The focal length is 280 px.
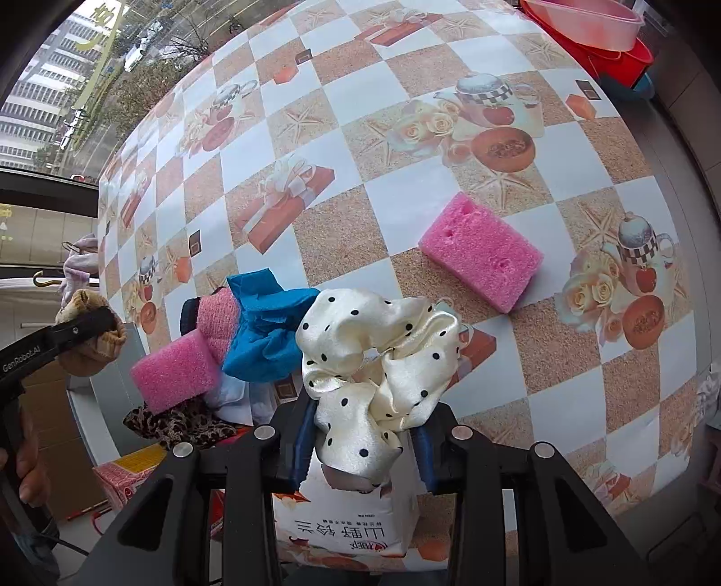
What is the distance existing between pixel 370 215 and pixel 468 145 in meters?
0.10

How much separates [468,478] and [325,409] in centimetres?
4.9

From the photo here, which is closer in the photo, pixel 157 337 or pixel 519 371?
pixel 519 371

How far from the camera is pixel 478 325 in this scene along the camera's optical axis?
0.582 ft

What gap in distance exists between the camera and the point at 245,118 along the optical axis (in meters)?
0.23

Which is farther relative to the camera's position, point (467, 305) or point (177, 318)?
point (177, 318)

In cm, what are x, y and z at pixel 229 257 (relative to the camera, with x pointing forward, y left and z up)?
(23.8, 12.6, 4.8)

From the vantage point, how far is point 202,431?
0.582 ft

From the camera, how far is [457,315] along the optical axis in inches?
7.13

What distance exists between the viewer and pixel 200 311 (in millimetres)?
196

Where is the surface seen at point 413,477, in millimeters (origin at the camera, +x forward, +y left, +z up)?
(185, -39, -131)

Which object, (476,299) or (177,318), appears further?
(177,318)

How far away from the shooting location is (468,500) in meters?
0.05

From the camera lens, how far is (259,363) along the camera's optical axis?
0.560 feet

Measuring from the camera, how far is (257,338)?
0.17m

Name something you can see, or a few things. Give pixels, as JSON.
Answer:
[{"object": "red basin", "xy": [631, 56]}]

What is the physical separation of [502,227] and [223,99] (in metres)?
0.35

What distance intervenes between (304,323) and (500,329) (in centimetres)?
13.7
